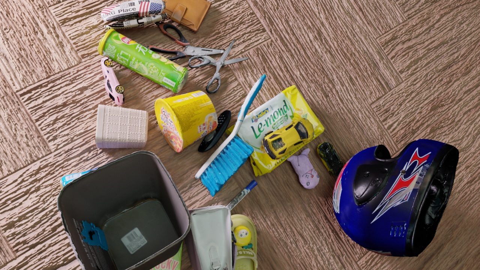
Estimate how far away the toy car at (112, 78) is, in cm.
84.4
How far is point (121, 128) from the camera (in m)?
0.77
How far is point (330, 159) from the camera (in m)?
0.96
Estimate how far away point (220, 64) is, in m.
0.94
